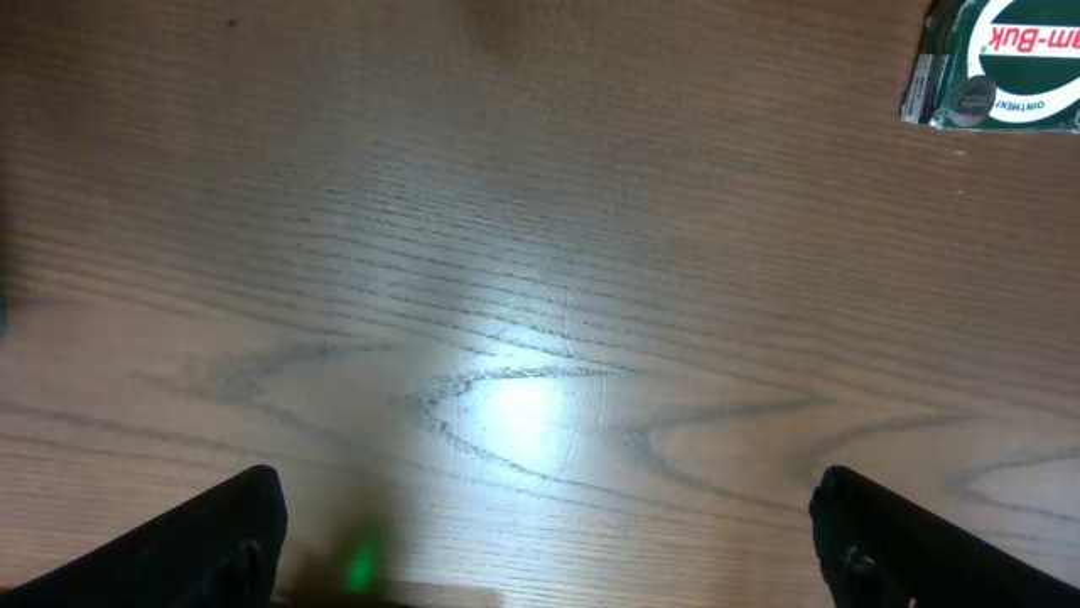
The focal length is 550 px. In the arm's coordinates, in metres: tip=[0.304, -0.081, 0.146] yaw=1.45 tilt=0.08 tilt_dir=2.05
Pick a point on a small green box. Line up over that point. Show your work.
Small green box: pixel (996, 75)
Where the gripper would land: (520, 236)
Gap right in the picture ≈ 0.183 m
Gap up in the picture ≈ 0.068 m
Picture right, in the arm's axes = (cos(yaw), sin(yaw)) = (cos(1.45), sin(1.45)) = (0.121, 0.993)
Picture up, in the arm's axes = (-sin(yaw), cos(yaw)) = (-0.993, 0.121)
Move = gap right · picture right + gap up · picture up = 0.183 · (0.121, 0.993) + 0.068 · (-0.993, 0.121) = (-0.045, 0.190) m
Goal = tip + move = (0.304, -0.081) + (-0.045, 0.190) = (0.259, 0.109) m
Distance to move = √((-0.045)² + 0.190²) = 0.195 m
Already lined up (within 0.02 m)? 0.195 ≥ 0.02, so no
